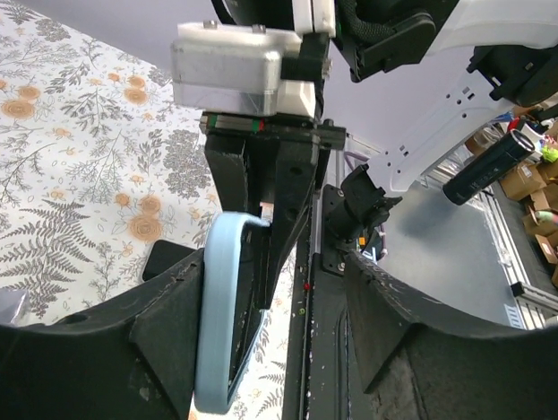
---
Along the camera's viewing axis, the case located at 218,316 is 119mm out.
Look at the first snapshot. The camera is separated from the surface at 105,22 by 705mm.
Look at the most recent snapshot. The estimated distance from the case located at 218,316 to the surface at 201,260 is 22mm.
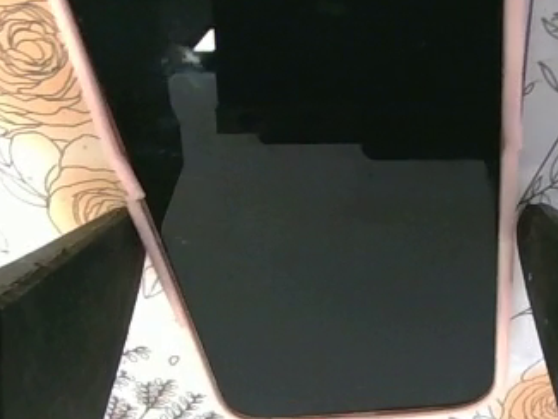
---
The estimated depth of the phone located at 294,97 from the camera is 119mm.
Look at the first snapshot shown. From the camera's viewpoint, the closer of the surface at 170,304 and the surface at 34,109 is the surface at 170,304.
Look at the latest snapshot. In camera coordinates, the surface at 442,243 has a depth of 140mm.
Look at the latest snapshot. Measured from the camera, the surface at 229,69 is 116mm away.
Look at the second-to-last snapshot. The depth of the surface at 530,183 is 2789mm.
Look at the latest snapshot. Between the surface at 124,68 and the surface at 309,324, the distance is 75mm.
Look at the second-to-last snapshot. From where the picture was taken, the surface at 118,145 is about 556mm away.
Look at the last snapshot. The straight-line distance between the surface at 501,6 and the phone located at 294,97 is 39mm.
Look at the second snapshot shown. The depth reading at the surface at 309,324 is 160mm.
